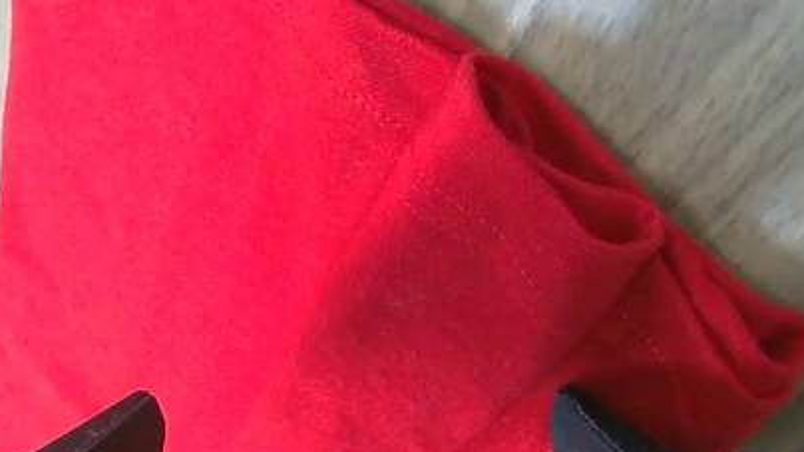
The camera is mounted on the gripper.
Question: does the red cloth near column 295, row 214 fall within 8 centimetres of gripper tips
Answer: Yes

